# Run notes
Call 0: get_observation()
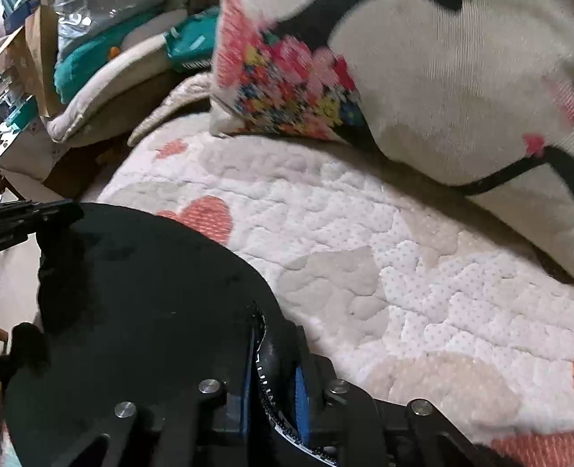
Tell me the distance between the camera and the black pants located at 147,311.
0.165 m

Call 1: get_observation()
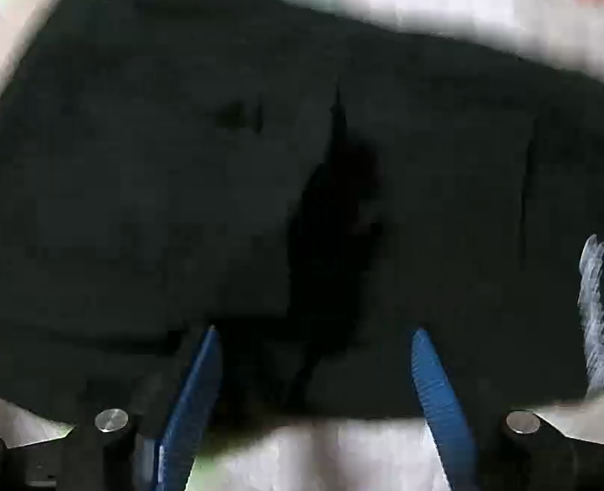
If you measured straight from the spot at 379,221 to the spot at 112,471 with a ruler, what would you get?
0.130 m

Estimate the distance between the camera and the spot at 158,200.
0.173 m

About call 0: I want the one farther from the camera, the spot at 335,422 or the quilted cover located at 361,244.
The quilted cover located at 361,244

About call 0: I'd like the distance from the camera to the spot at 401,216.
0.169 m

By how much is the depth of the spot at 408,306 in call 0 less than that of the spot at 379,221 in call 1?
0.031 m

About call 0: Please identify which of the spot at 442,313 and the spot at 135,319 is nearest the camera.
The spot at 442,313

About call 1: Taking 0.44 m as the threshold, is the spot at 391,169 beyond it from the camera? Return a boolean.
False

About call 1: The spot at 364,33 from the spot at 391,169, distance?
0.070 m

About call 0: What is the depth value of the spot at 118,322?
0.165 m

